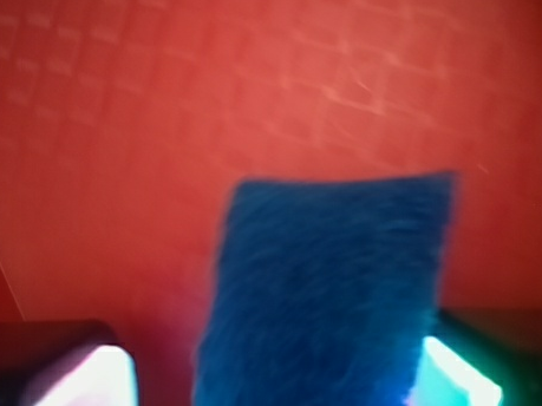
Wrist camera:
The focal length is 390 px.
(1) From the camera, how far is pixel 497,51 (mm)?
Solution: 70 mm.
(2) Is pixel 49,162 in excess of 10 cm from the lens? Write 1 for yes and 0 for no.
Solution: 0
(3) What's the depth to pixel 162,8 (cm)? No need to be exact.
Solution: 8 cm.
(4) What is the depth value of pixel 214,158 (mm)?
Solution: 77 mm.
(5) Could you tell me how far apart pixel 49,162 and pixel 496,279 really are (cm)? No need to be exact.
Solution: 9 cm.
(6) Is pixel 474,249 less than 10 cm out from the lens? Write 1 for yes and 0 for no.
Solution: 1
